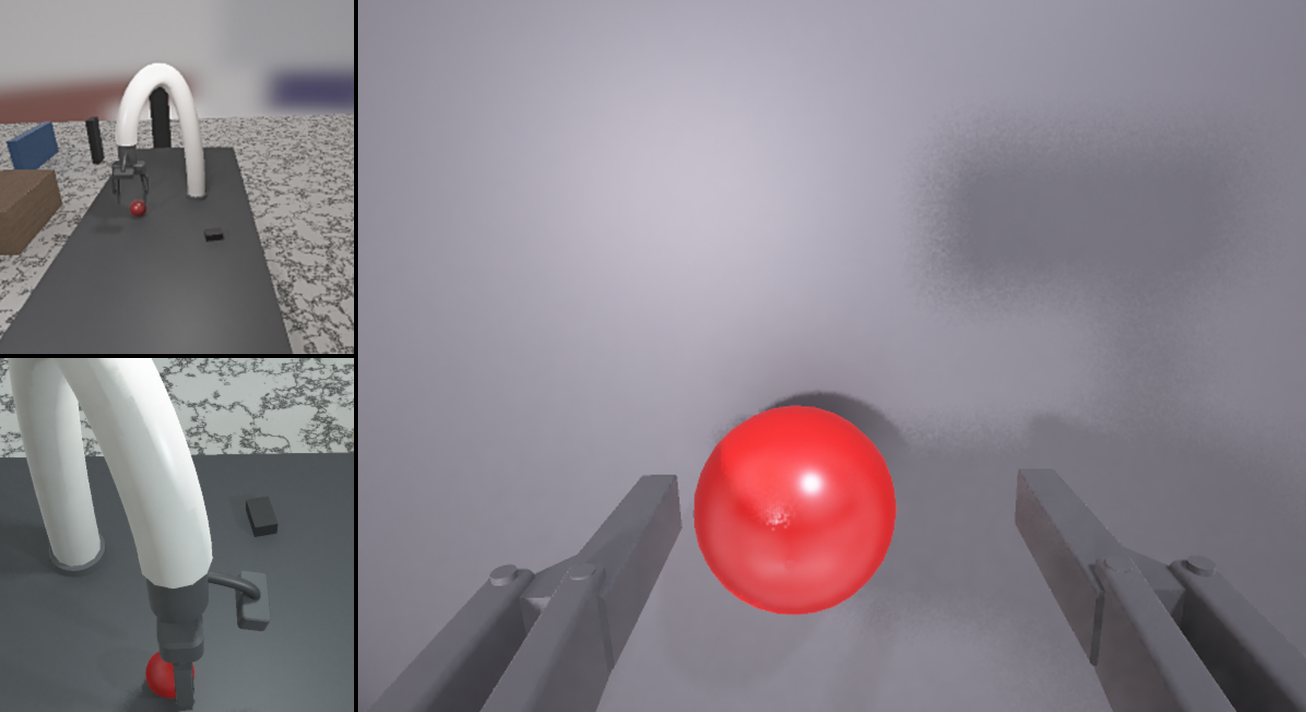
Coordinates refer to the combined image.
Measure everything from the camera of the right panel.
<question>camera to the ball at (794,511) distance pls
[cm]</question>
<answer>16.7cm from the camera.</answer>
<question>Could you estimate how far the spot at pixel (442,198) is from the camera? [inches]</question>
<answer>The depth is 8.1in.</answer>
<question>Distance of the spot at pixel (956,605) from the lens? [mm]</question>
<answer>Roughly 248mm.</answer>
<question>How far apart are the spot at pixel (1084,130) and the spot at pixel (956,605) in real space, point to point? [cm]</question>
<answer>Estimated: 18.9cm.</answer>
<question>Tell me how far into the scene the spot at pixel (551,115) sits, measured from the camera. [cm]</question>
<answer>That's 19.9cm.</answer>
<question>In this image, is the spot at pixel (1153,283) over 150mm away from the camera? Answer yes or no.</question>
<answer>Yes.</answer>
